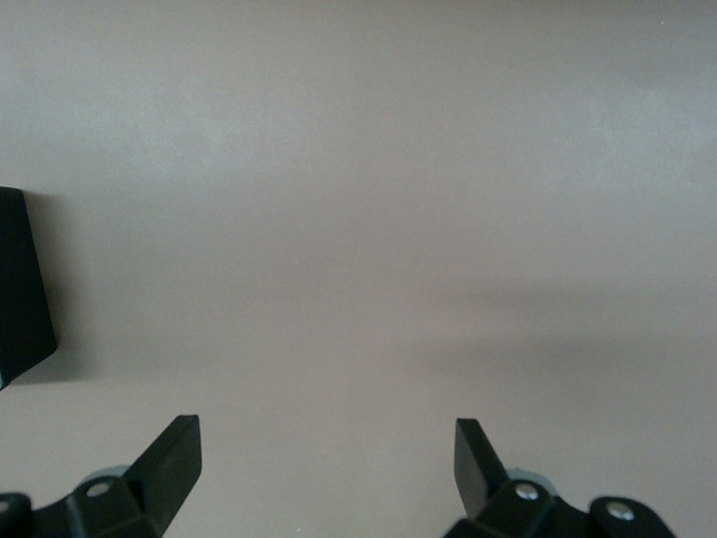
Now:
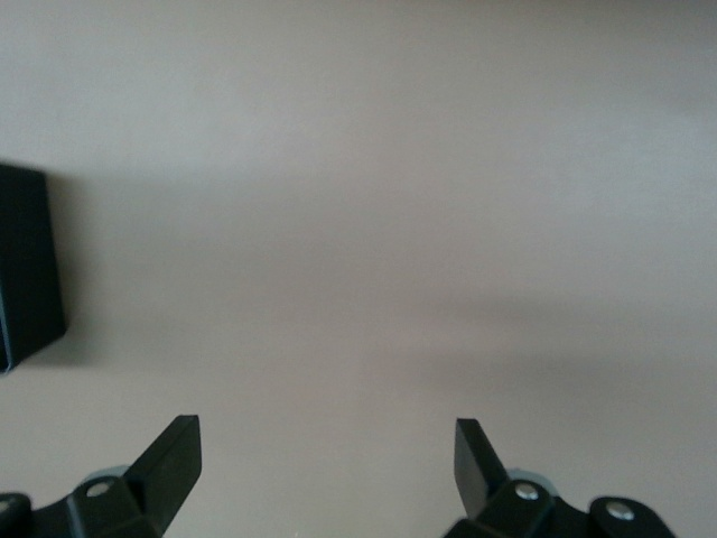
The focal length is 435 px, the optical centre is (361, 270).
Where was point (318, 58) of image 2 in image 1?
[283, 58]
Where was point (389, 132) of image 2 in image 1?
[359, 126]
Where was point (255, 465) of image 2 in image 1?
[253, 467]
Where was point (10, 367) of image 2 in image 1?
[3, 385]
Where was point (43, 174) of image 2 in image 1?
[20, 192]
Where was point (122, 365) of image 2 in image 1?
[114, 377]
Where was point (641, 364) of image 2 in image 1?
[630, 341]
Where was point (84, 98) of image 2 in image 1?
[55, 114]
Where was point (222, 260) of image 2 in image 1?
[204, 266]
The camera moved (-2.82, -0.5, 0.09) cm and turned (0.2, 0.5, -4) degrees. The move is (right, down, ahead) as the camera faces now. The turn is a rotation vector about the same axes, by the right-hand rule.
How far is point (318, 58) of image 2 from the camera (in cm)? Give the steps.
Match in image 1: (283, 58)
Lens distortion: small
Corrected for the turn = (283, 58) rotated by (-0.2, -0.5, 4) degrees = (294, 55)
Parallax in x = 294 - 318 = -24 px
Pixels from centre = 294 - 361 = -67 px
Depth = (focal length * move right - pixels from centre * move ahead) / parallax = (435 * (-2.82) - (-67) * 0.09) / (-24) = (-1226.7 - (-6.03)) / (-24) = -1220.67 / (-24) = 50.9 cm
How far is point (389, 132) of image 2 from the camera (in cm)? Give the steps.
Match in image 1: (359, 126)
Lens distortion: small
Corrected for the turn = (359, 126) rotated by (-0.2, -0.5, 4) degrees = (365, 128)
Parallax in x = 365 - 389 = -24 px
Pixels from centre = 365 - 361 = 4 px
Depth = (focal length * move right - pixels from centre * move ahead) / parallax = (435 * (-2.82) - 4 * 0.09) / (-24) = (-1226.7 - 0.36) / (-24) = -1227.06 / (-24) = 51.1 cm
